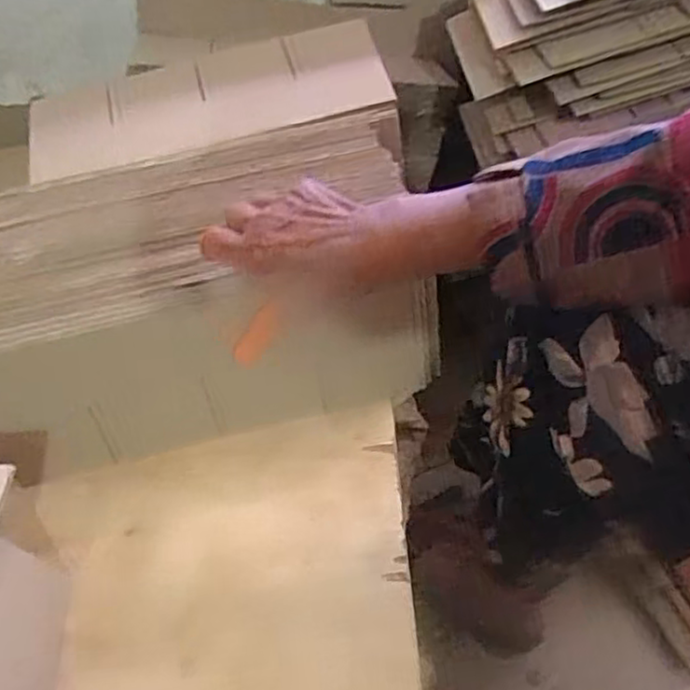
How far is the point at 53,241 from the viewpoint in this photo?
22.16 inches

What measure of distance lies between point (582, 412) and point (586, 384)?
0.069 feet

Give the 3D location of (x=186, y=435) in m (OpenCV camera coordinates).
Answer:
(-0.134, 0.077, 0.566)

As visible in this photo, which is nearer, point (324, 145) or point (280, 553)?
point (280, 553)

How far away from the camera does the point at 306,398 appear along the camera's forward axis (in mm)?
573

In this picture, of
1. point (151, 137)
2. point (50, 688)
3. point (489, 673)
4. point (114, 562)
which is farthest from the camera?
point (489, 673)

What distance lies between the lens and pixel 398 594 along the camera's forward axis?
0.477 m

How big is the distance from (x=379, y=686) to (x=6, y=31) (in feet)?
2.764

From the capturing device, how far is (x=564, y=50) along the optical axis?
599mm

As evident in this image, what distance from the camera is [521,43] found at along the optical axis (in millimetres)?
607

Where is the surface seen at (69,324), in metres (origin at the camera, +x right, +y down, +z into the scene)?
(-0.204, -0.015, 0.500)

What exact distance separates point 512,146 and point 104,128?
1.278ft

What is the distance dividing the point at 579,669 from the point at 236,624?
466 mm

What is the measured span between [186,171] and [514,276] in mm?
334

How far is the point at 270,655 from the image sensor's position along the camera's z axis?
18.01 inches

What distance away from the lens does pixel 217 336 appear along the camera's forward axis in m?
0.527

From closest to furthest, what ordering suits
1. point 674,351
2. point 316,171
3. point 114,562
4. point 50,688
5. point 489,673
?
point 674,351 → point 50,688 → point 114,562 → point 316,171 → point 489,673

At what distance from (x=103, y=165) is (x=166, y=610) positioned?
0.411m

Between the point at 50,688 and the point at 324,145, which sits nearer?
the point at 50,688

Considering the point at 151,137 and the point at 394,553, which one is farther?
the point at 151,137

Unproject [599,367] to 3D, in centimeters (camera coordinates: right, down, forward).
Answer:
(15.8, 1.5, 43.1)

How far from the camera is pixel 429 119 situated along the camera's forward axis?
2.561 ft

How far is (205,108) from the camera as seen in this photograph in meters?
0.667
